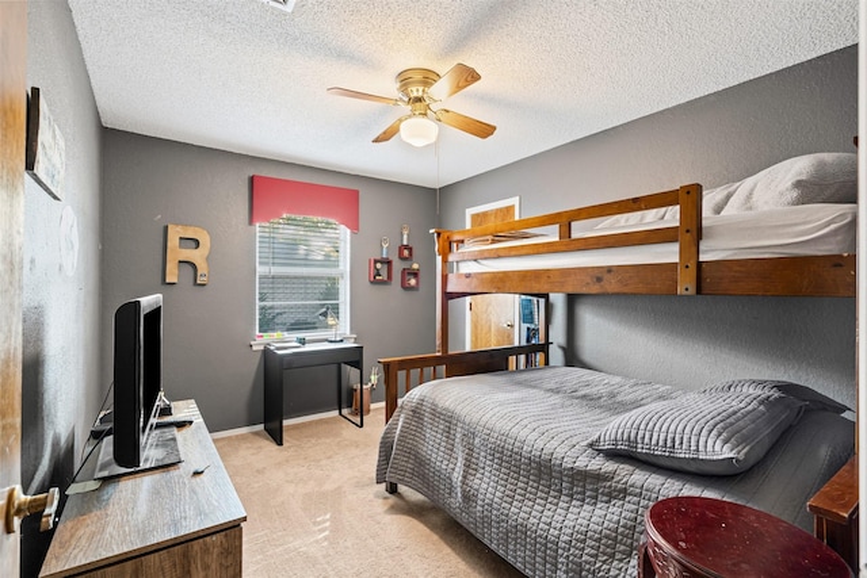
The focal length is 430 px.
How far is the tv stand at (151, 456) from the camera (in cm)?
152.2
